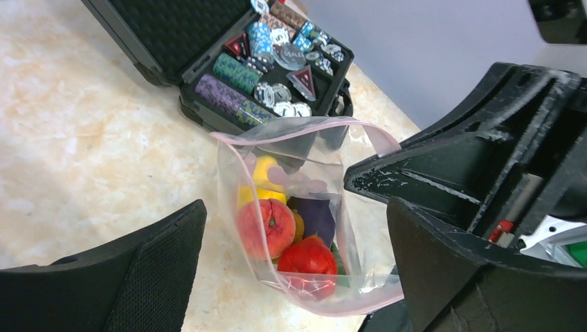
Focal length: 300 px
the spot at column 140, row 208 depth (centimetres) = 38
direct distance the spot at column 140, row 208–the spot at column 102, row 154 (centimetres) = 9
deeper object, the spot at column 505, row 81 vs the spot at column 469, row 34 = spot at column 469, row 34
